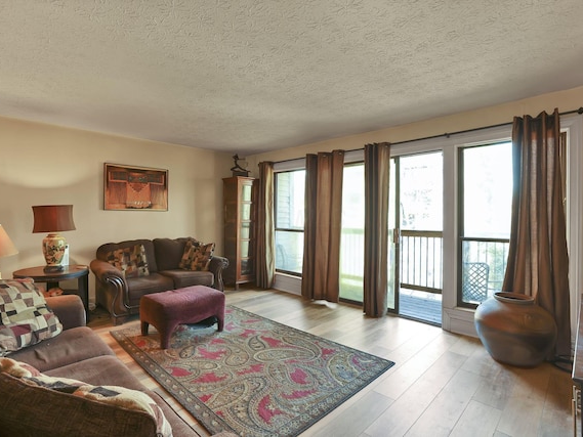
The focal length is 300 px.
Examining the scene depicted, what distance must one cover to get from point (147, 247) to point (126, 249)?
0.30 m

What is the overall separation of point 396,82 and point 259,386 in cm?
258

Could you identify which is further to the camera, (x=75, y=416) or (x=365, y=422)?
(x=365, y=422)

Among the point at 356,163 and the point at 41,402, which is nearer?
the point at 41,402

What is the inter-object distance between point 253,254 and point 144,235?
1.77 metres

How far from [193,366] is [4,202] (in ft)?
9.63

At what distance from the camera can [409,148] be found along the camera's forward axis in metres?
3.59

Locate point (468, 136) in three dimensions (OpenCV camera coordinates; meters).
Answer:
(1.81, -0.84, 3.17)

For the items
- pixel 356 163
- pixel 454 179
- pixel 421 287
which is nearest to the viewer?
pixel 454 179

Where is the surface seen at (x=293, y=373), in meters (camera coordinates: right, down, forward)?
(0.01, 1.20, 2.34)

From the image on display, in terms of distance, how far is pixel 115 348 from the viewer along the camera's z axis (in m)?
2.70

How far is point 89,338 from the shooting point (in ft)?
6.18

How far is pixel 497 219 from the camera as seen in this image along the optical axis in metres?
3.16

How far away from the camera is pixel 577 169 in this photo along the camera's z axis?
262 centimetres

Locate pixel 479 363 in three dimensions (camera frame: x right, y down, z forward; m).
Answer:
(1.54, 1.20, 2.56)

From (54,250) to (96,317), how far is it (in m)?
0.95

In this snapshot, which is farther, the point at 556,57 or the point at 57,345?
the point at 556,57

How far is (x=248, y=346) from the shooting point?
2.78 metres

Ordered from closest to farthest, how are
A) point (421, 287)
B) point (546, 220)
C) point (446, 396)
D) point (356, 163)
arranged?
point (446, 396), point (546, 220), point (356, 163), point (421, 287)

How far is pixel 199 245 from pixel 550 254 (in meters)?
3.99

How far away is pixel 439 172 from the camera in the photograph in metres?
4.50

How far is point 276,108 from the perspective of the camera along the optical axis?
3.09 metres

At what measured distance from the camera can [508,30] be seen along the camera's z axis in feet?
5.95
